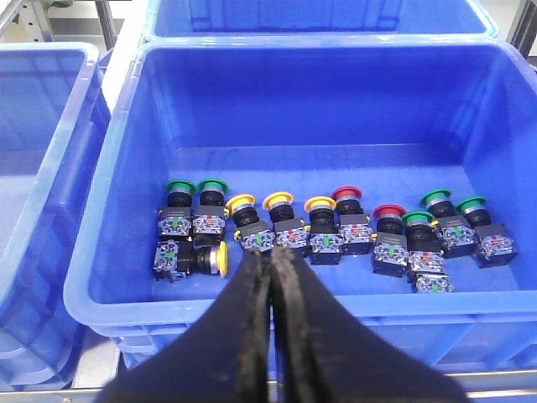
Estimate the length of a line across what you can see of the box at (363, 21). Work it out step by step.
Actual span ≈ 42.0 cm
Edges: (146, 21), (493, 21)
Span in pixels = 493 - 146 = 347 px
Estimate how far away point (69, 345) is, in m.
0.375
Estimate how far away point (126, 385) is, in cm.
5.4
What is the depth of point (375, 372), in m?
0.058
